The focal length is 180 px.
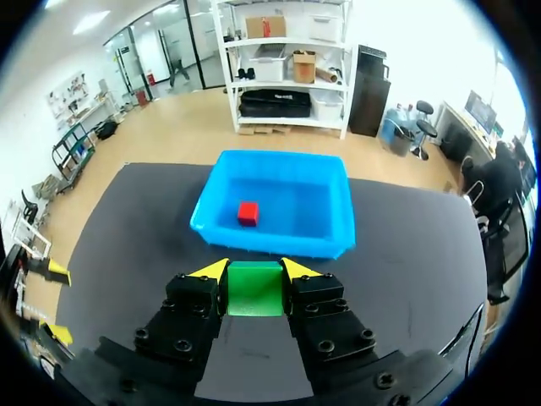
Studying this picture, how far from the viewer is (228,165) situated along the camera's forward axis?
1.117ft

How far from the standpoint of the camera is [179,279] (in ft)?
0.253

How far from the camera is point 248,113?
1656mm

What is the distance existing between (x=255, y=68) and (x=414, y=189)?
1457 millimetres

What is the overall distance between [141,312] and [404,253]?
0.480 metres

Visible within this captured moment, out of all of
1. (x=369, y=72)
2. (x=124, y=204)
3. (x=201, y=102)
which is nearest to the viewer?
(x=124, y=204)

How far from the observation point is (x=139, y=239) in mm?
298

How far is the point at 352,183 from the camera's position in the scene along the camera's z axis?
34.9 centimetres

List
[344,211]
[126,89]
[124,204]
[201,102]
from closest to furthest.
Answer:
[344,211]
[124,204]
[201,102]
[126,89]

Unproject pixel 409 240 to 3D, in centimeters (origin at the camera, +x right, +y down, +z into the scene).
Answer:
(28.9, 8.4, 25.2)

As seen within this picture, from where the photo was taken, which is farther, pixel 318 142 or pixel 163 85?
pixel 163 85

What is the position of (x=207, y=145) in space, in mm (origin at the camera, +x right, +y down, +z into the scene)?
(-552, -539, 1732)

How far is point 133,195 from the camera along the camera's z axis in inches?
14.71

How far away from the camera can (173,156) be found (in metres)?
1.681

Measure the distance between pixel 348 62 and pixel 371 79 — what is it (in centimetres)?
28.0

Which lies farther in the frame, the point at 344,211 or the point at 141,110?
the point at 141,110

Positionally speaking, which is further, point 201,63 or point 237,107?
point 201,63

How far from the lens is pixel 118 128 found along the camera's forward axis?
255.2 cm

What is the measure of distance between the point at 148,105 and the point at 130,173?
3.915 meters

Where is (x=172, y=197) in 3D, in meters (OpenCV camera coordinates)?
(-0.200, 0.000, 0.372)

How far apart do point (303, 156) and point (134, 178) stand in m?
0.450

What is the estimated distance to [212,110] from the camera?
7.405 ft

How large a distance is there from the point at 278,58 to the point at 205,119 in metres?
1.318
